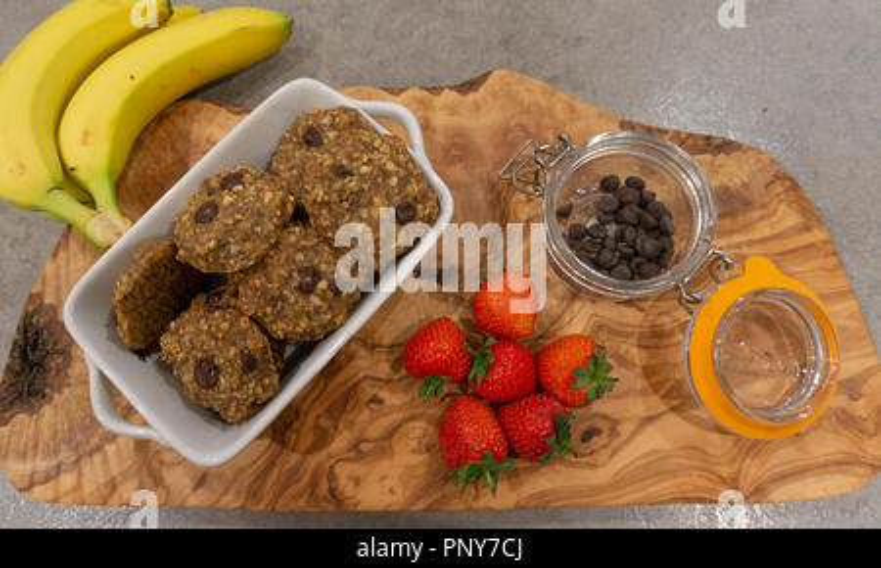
(1) Let's figure out how wide the glass jar lid at (x=762, y=353) is. Tell me briefly.
Solution: 91 mm wide.
(2) will need to grip the yellow banana at (x=155, y=87), how wide is it
Answer in a sentence.
Solution: My estimate is 36 mm.
(3) To pick up the red strawberry at (x=472, y=441), how wide is it across? Tell me briefly.
Solution: Close to 31 mm.
(4) Let me know the depth of the yellow banana at (x=155, y=87). Answer in a sentence.
Solution: I'd say 411 mm.
(5) Depth of the glass jar at (x=731, y=320) from the viewer? Tell me briefly.
Solution: Looks like 400 mm.
